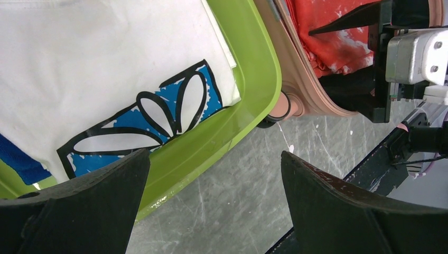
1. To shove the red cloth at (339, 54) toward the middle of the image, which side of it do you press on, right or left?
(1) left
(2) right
2
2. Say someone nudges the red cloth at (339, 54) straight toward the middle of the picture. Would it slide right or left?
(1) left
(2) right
1
